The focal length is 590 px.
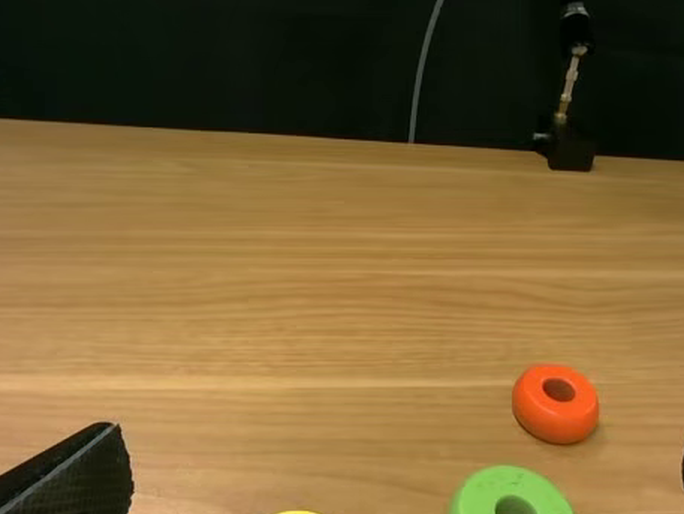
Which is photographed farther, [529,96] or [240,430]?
[529,96]

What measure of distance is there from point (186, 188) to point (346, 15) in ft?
0.863

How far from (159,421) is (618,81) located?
25.46 inches

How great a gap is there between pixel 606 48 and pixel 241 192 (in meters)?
0.470

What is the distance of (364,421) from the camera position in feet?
0.955

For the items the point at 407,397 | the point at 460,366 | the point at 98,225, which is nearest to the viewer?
the point at 407,397

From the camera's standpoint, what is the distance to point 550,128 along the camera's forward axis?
0.607 m

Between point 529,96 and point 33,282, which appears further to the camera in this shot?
point 529,96

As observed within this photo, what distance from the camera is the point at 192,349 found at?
1.079 feet

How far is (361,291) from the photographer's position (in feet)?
1.261

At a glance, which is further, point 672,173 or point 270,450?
point 672,173

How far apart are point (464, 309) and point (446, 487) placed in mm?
136

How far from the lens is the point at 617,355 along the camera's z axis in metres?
0.341

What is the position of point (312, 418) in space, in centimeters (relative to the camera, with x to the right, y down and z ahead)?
(-1.4, 7.9, 29.2)

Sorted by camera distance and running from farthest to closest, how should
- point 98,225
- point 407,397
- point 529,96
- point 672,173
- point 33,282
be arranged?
point 529,96 > point 672,173 > point 98,225 > point 33,282 > point 407,397

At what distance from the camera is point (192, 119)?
0.659m

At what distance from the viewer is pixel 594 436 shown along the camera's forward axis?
0.945ft

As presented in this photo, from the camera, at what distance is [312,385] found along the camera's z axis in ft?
1.019

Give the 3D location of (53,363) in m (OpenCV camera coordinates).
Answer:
(-0.147, 0.055, 0.315)

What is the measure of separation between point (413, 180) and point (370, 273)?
0.164 m

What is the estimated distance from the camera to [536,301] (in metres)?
0.385

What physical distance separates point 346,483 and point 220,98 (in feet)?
1.616

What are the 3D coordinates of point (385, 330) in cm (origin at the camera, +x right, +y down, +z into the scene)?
(2.7, 4.4, 35.1)
